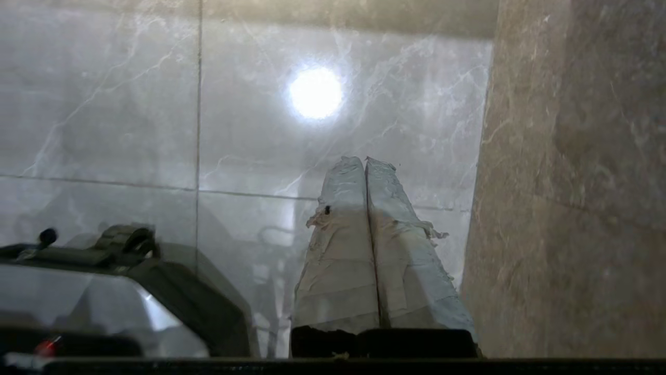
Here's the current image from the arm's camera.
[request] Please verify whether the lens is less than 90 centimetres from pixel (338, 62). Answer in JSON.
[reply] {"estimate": true}
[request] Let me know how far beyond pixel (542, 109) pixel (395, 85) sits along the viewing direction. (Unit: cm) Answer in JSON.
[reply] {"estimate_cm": 17.2}
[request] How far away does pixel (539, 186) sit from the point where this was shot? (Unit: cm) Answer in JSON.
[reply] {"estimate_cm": 48.0}
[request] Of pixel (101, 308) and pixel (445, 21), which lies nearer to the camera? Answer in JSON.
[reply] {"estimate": "pixel (101, 308)"}
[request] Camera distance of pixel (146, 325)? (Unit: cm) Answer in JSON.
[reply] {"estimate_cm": 46.7}
